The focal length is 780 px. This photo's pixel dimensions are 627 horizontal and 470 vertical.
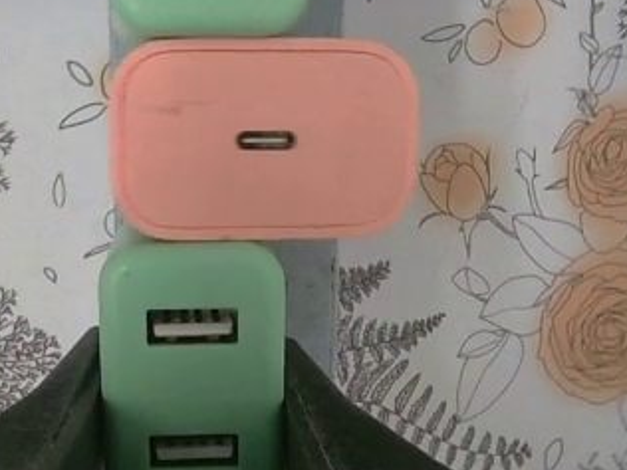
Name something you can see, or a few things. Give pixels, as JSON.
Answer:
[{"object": "green plug", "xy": [189, 403]}]

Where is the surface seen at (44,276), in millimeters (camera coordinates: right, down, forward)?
(-61, 9, 172)

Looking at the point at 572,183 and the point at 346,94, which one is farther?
the point at 572,183

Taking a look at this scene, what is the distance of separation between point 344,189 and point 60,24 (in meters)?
0.088

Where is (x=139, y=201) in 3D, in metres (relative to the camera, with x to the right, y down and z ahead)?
(-0.024, -0.005, 0.106)

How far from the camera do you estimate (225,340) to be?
111 millimetres

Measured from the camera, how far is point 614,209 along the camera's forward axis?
20.1 centimetres

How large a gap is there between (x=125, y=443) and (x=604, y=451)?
162mm

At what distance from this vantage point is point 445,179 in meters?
0.190

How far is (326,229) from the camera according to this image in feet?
0.364

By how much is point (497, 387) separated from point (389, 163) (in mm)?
110

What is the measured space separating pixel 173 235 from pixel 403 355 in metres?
0.102

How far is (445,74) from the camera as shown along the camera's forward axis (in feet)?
0.607

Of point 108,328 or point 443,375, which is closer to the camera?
point 108,328

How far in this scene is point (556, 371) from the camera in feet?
0.676

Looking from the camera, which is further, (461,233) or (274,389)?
(461,233)

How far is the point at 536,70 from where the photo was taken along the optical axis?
19.0 centimetres

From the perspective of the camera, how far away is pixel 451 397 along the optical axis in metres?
0.201
